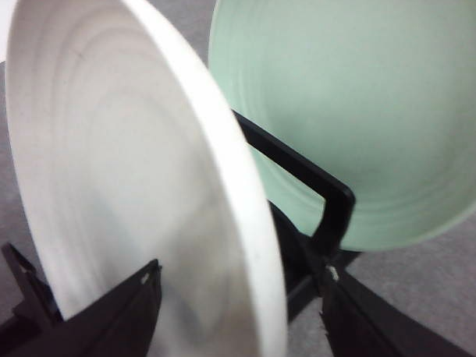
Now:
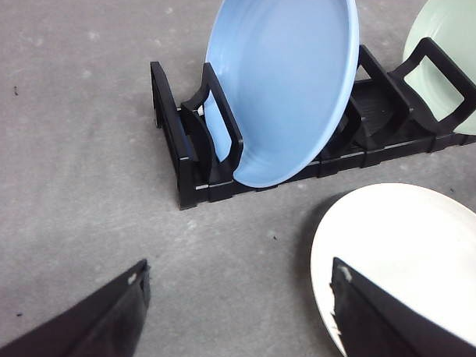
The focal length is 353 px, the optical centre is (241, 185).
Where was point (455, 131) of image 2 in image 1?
[346, 250]
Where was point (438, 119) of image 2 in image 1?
[309, 234]
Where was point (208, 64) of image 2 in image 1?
out of view
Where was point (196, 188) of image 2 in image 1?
out of view
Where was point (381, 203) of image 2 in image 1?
out of view
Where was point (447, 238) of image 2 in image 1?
out of view
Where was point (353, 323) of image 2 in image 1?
on the gripper
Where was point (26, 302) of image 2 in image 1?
out of view
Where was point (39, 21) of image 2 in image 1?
out of view
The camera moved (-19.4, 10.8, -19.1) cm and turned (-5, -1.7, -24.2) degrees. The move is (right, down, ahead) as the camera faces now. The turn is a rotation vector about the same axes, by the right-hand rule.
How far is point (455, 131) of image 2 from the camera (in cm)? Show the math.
Match in image 1: (346, 250)
Lens distortion: small
With the camera's turn undone = (346, 250) rotated by (5, 1.7, 24.2) degrees = (326, 259)
Disparity in x = 326 - 455 = -129 px
Pixels from centre = 326 - 241 = 85 px
Depth = (focal length × move right - pixels from centre × move ahead) / disparity = (353 × (-19.4) - 85 × (-19.1)) / (-129) = (-6848.2 - (-1623.5)) / (-129) = -5224.7 / (-129) = 40.5 cm
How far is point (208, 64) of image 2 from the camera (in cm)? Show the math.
Match in image 1: out of view, so can't triangulate
Depth by eye ≈ 35.3 cm
